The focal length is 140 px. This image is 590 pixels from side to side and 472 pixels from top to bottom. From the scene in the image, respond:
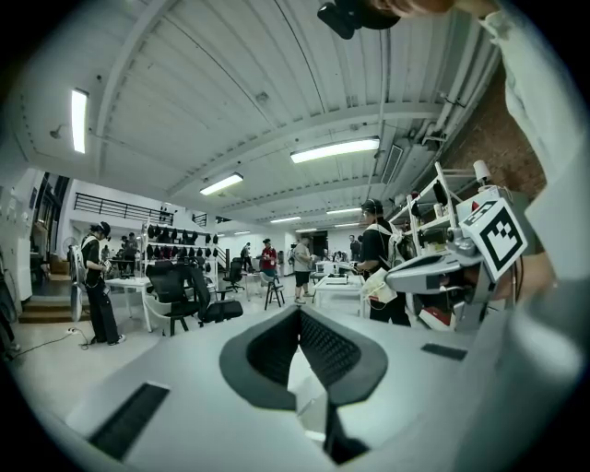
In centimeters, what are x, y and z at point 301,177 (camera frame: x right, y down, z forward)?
(16.4, -134.1, 299.6)

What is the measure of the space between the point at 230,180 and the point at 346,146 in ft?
6.414

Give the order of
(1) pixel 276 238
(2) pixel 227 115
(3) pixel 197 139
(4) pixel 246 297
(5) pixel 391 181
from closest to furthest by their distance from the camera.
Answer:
(2) pixel 227 115
(3) pixel 197 139
(5) pixel 391 181
(4) pixel 246 297
(1) pixel 276 238

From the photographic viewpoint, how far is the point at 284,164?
2.498 metres

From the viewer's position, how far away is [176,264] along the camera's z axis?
2.419 metres

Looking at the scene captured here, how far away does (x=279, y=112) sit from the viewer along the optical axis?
4.498ft

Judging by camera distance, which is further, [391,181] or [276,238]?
[276,238]

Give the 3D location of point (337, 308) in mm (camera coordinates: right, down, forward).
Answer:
(496, 826, 1452)

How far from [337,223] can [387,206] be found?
6.176 ft

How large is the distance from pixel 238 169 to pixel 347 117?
7.033ft

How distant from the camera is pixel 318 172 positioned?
2.833m

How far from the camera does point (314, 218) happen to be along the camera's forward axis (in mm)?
4878

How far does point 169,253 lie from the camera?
8.243 feet

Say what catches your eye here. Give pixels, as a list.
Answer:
- white desk (129, 283)

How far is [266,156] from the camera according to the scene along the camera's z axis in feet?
7.314

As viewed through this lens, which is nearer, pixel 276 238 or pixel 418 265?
pixel 418 265

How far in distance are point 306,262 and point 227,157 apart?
260.6 cm

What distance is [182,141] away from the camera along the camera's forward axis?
1.537 meters
